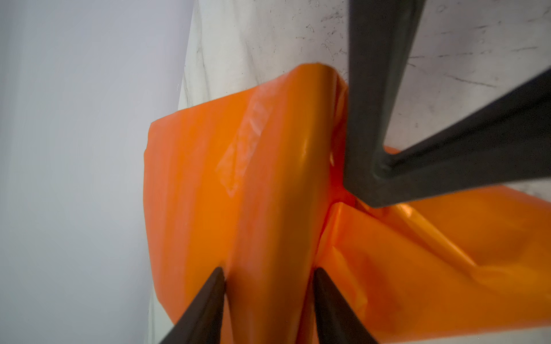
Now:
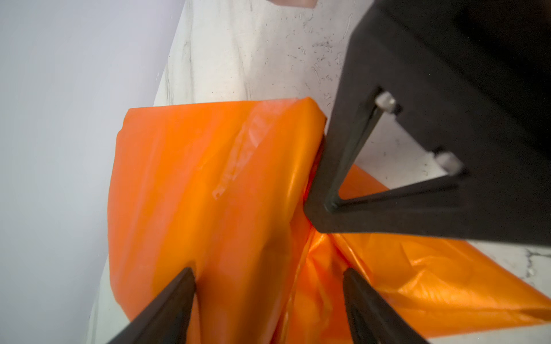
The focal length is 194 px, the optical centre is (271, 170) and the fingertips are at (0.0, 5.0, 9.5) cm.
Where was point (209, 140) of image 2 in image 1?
[217, 136]
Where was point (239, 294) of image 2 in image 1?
[262, 293]
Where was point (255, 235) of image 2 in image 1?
[268, 229]
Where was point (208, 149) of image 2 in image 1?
[217, 146]
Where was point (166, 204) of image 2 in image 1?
[186, 207]
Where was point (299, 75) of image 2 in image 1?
[310, 56]
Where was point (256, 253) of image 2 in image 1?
[271, 248]
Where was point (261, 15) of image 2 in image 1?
[265, 2]
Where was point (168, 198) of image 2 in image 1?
[187, 201]
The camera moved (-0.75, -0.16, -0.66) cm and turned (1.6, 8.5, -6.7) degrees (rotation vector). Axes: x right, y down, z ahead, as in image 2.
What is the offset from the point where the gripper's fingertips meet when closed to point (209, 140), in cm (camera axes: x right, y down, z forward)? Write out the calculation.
Match in image 1: (217, 136)
Lens distortion: small
With the camera's turn undone = (217, 136) rotated by (-1.6, -8.5, 6.7) degrees = (189, 132)
Parallax in x = 189 − 209 = -20 px
Pixels from centre = 189 − 271 = -82 px
Depth = (focal length × move right − pixels from centre × move ahead) / parallax = (194 × (-0.75) − (-82) × (-0.66)) / (-20) = (-145.5 − 54.12) / (-20) = -199.62 / (-20) = 10.0 cm
Right of the camera = (x − centre x) × depth / focal length = (209 − 271) × 10.0 / 194 = -3.2 cm
Down from the camera = (y − centre y) × depth / focal length = (140 − 170) × 10.0 / 194 = -1.5 cm
From the fingertips = (right, down, depth) − fingertips = (-3.2, -1.5, 10.0) − (0.0, 5.0, 9.5) = (-3.2, -6.5, 0.5) cm
Between the fingers? no
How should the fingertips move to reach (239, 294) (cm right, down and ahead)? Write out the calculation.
Match in image 1: (262, 293)
Lens distortion: small
With the camera's turn undone = (262, 293) rotated by (-1.6, -8.5, 6.7) degrees = (217, 300)
Parallax in x = 217 − 239 = -22 px
Pixels from centre = 217 − 271 = -54 px
Depth = (focal length × move right − pixels from centre × move ahead) / parallax = (194 × (-0.75) − (-54) × (-0.66)) / (-22) = (-145.5 − 35.64) / (-22) = -181.14 / (-22) = 8.2 cm
Right of the camera ≈ -1.4 cm
Down from the camera ≈ 5.0 cm
From the fingertips = (right, down, depth) − fingertips = (-1.4, 5.0, 8.2) − (0.0, 5.0, 9.5) = (-1.4, 0.0, -1.3) cm
Between the fingers? yes
